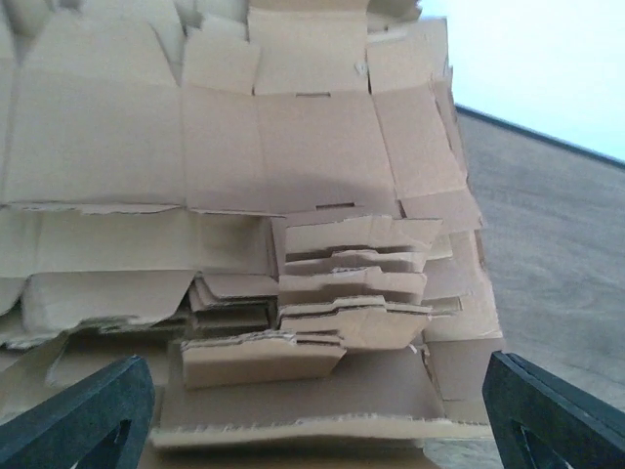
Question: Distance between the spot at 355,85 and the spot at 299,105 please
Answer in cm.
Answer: 5.5 cm

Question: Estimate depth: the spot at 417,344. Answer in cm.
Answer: 28.9 cm

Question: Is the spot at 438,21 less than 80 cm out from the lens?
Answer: yep

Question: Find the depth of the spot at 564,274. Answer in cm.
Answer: 37.7 cm

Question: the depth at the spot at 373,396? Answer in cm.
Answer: 24.1 cm

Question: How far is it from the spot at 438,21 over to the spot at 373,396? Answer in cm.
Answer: 34.2 cm

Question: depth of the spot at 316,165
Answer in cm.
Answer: 30.5 cm

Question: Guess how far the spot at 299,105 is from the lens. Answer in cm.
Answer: 32.4 cm

